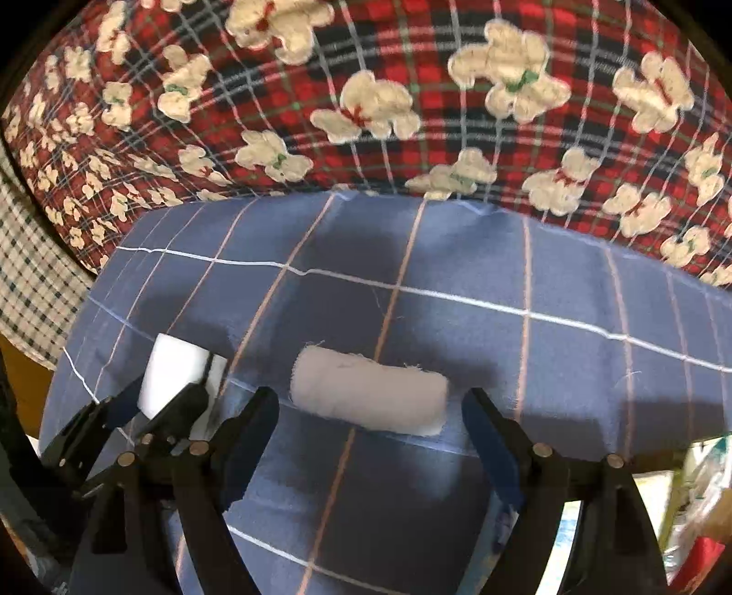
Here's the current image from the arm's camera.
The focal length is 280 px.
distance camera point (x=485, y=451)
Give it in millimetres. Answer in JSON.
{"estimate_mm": 87}
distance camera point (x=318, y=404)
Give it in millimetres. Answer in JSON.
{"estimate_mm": 136}
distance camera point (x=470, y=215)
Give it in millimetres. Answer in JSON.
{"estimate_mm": 207}
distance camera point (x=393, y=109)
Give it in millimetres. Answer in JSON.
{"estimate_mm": 150}
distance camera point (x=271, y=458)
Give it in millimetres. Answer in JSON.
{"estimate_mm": 141}
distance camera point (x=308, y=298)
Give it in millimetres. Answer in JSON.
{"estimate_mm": 193}
